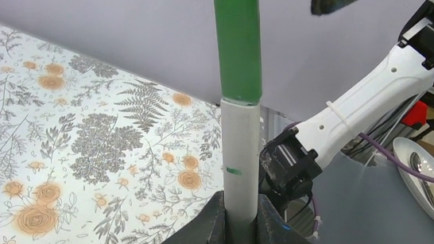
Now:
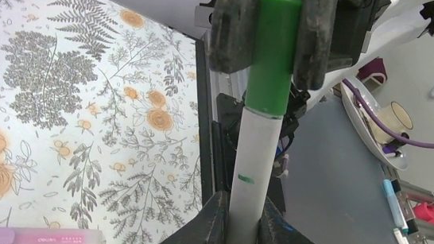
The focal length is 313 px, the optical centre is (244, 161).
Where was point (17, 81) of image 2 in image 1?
[80, 148]
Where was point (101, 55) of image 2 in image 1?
[149, 128]
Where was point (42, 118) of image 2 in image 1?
[91, 176]
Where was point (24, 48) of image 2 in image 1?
[91, 125]
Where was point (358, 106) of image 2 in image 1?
[417, 170]
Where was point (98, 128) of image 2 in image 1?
[133, 185]
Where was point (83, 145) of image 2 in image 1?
[118, 198]
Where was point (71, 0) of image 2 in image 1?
[135, 89]
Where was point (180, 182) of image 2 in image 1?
hidden
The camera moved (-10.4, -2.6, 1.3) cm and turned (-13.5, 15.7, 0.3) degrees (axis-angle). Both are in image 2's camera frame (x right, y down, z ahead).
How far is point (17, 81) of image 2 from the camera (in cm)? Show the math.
In image 1: (80, 148)
Lens distortion: small
Corrected for the turn = (80, 148) rotated by (13.5, -15.7, -0.3) degrees = (-64, 61)
Shift in x = -64 - 17 = -81 px
Pixels from centre = -64 - 244 = -308 px
Depth = (focal length * move right - pixels from centre * move ahead) / shift = (313 * (-10.4) - (-308) * 1.3) / (-81) = (-3255.2 - (-400.4)) / (-81) = -2854.8 / (-81) = 35.2 cm
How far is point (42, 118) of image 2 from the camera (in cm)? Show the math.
In image 1: (91, 176)
Lens distortion: small
Corrected for the turn = (91, 176) rotated by (13.5, -15.7, -0.3) degrees = (-40, 98)
Shift in x = -40 - 42 = -82 px
Pixels from centre = -40 - 244 = -284 px
Depth = (focal length * move right - pixels from centre * move ahead) / shift = (313 * (-10.4) - (-284) * 1.3) / (-82) = (-3255.2 - (-369.2)) / (-82) = -2886 / (-82) = 35.2 cm
